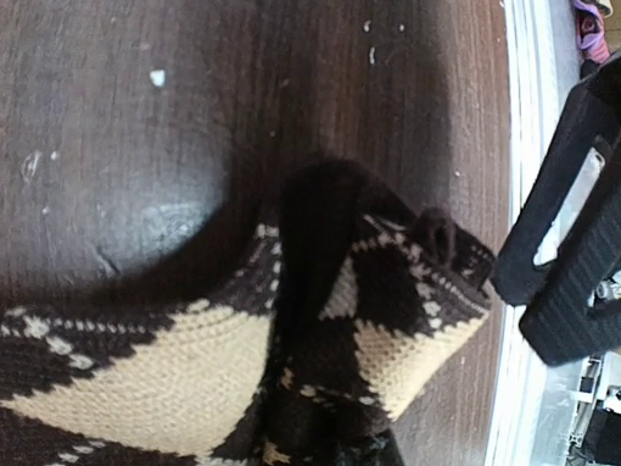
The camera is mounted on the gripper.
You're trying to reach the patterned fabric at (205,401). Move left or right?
Looks like left.
